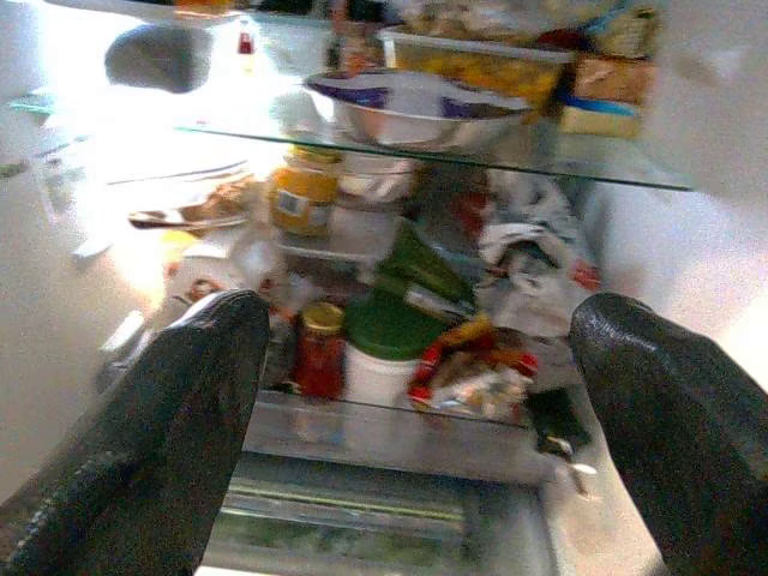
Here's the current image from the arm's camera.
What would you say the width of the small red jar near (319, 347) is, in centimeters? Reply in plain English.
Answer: Edge to edge, the small red jar near (319, 347) spans 4.5 cm.
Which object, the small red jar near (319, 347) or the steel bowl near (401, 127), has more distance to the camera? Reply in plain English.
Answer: Between the small red jar near (319, 347) and the steel bowl near (401, 127), the greater distance from the camera belongs to the small red jar.
